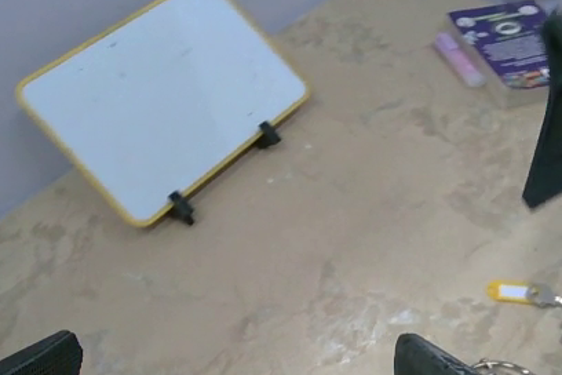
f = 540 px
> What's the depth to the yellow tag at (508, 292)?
I'd say 50.2 centimeters.
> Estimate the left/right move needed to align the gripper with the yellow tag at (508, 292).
Best guess: 23.8 centimeters right.
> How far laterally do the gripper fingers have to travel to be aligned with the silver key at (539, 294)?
Maybe 26.3 centimeters right.
